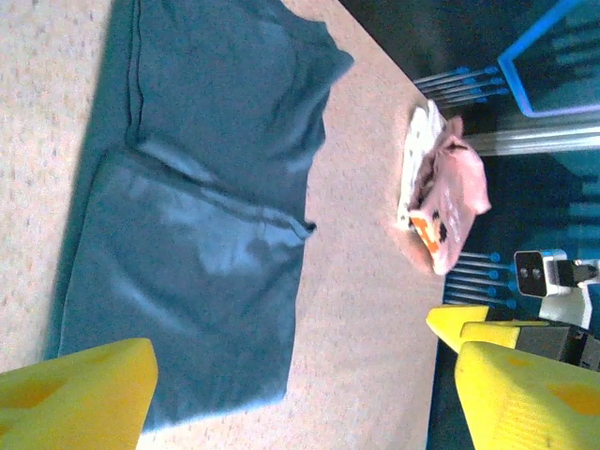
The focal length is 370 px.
Query: i need the depth for point (279,109)
Result: 39.0 cm
Query: What distance is point (366,230) from the camera at?
Result: 54.8 cm
Query: Range to point (193,172)?
Result: 31.0 cm
Query: how far between point (366,230) and point (279,109)
Result: 23.9 cm
Query: need distance point (472,104) to point (449,344)
Result: 52.0 cm
